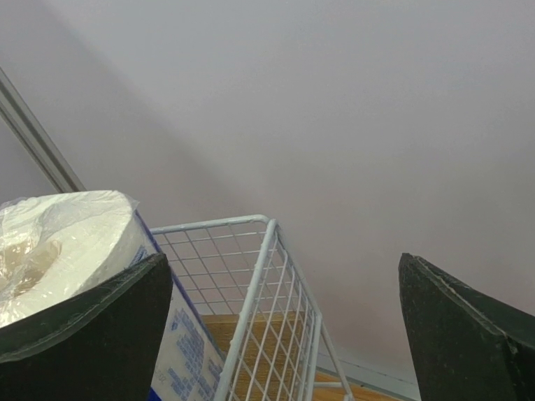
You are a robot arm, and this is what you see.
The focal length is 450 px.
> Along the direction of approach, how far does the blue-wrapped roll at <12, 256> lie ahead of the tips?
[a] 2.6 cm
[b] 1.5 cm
[b] 1.5 cm
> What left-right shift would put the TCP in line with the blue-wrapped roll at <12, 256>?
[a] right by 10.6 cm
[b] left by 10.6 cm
[b] left by 10.6 cm
